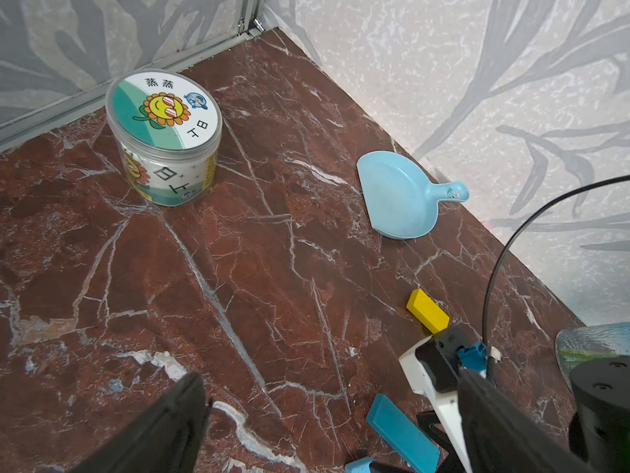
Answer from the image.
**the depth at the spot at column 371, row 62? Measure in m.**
0.450

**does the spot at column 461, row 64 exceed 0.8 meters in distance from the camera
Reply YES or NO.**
NO

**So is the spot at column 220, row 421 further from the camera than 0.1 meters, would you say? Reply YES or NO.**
YES

